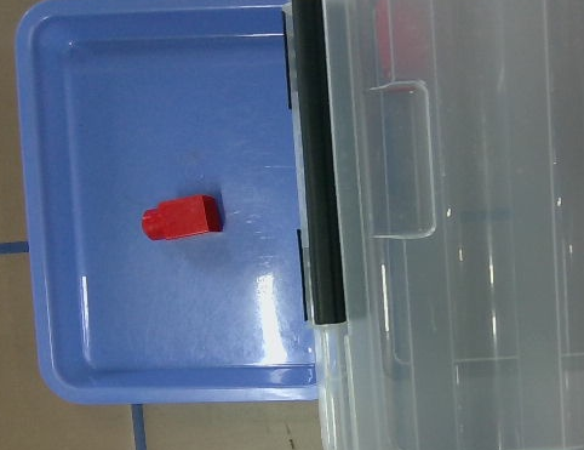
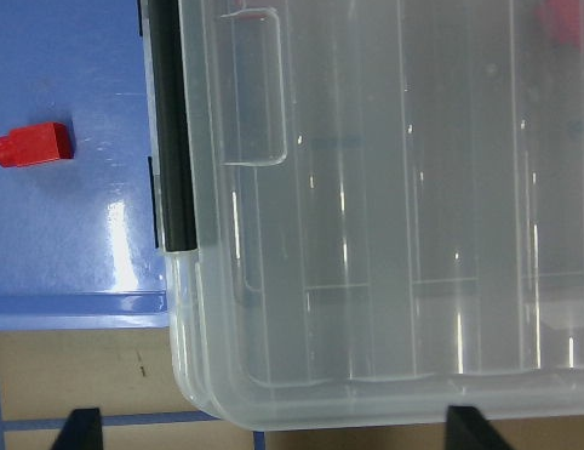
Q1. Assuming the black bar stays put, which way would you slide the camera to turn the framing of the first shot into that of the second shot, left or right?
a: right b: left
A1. a

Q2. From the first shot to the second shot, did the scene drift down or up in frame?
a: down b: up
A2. b

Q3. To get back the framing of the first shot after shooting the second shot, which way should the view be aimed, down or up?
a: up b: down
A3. a

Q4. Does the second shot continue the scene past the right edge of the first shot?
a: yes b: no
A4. a

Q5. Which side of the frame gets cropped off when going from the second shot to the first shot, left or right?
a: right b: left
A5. a

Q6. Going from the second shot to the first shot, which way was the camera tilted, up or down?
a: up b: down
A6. a

